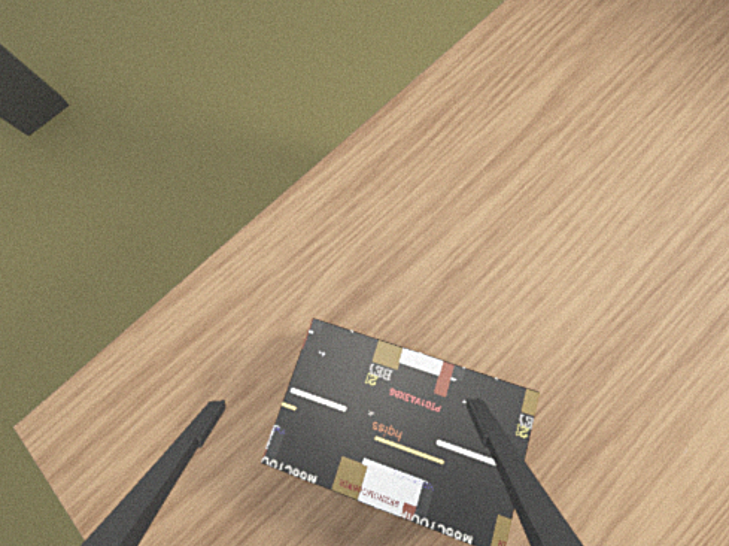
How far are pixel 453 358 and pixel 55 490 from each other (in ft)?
1.116

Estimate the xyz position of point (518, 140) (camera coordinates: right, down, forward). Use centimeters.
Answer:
(14.4, -12.3, 37.0)

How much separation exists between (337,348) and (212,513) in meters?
0.174

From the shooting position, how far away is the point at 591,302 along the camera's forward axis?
1.082 feet

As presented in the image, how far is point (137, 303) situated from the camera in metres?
1.300

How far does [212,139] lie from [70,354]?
87.0cm

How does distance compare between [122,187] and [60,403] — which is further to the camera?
[122,187]

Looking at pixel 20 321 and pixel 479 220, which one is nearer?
pixel 479 220

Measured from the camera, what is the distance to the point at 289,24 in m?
1.548

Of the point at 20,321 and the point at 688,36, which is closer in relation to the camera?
the point at 688,36

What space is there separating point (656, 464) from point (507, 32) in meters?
0.408

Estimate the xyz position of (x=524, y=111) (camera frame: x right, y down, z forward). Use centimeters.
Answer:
(15.2, -15.4, 37.7)

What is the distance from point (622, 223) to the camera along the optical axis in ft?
1.132

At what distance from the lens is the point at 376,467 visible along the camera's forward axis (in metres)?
0.248

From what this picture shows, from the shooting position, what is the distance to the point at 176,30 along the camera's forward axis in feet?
5.155

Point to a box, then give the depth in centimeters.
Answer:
(400, 433), 25.2 centimeters

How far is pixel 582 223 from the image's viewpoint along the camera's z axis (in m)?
0.347

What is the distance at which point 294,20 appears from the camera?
155.2 cm
